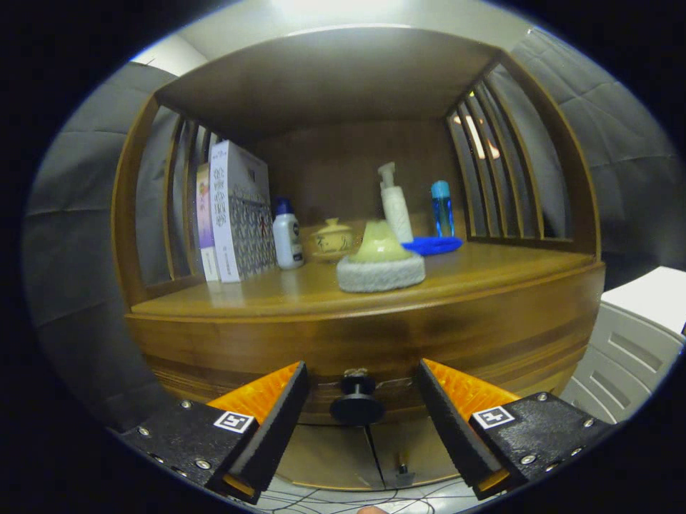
Comparing the tall white pump bottle @ (x=395, y=203) and the blue cloth @ (x=432, y=245), the smaller distance from the camera belongs to the blue cloth.
Of the single round dark knob @ (x=357, y=404) and the small white bottle @ (x=287, y=239), the camera is farther from the small white bottle.
A string stretched from the cream lidded jar @ (x=332, y=239) to the tall white pump bottle @ (x=395, y=203) would measure 138 millimeters.
Along the camera's viewing axis, the cream lidded jar @ (x=332, y=239) is 381 millimeters out.
The scene depth at the surface at (x=345, y=166) is 488 millimeters.
The surface at (x=253, y=379) is at a depth of 161 millimeters.
